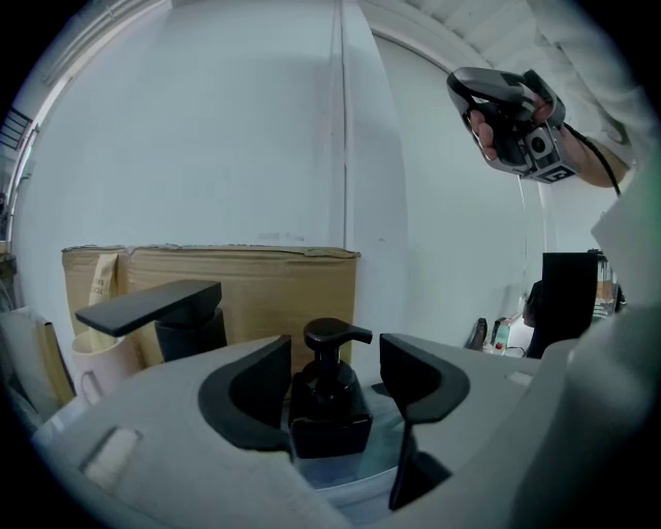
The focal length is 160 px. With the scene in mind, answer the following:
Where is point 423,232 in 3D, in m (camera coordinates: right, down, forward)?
(0.265, -0.084, 0.404)

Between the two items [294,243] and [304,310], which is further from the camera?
[294,243]

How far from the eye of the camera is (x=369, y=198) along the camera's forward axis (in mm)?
210

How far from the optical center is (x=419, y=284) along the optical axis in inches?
15.64

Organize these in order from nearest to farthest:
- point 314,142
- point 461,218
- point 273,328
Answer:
1. point 273,328
2. point 314,142
3. point 461,218

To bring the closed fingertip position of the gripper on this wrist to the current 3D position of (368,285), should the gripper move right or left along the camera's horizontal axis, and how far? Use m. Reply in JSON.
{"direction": "right", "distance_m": 0.044}

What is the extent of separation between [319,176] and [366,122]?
130mm

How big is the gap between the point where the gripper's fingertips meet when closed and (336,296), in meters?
0.077

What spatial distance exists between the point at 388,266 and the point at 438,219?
31.8 centimetres

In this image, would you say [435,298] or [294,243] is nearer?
[294,243]

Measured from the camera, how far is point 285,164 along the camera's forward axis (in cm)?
19.4

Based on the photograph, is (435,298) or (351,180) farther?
(435,298)

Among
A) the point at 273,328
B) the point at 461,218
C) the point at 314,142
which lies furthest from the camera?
the point at 461,218

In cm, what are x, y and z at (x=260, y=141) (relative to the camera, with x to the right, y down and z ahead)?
(-10.2, -17.5, 18.0)

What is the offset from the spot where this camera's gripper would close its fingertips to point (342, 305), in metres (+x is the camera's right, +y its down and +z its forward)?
(0.006, 0.000, 0.078)

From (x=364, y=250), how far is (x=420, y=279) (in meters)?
0.283

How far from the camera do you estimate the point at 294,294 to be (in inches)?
6.86

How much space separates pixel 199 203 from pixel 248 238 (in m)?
0.087

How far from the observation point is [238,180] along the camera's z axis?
179 millimetres

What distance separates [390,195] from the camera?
21.6 centimetres

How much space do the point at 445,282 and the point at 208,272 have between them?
1.733ft

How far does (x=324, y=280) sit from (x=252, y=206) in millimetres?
139

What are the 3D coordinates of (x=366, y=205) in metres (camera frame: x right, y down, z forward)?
(0.049, -0.081, 0.209)

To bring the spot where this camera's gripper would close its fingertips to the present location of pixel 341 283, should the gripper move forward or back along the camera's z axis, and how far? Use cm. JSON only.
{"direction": "forward", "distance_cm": 7.7}

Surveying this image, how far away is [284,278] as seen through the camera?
17.1cm

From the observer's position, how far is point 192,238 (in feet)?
0.565

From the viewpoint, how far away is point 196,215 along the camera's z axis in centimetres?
16.8
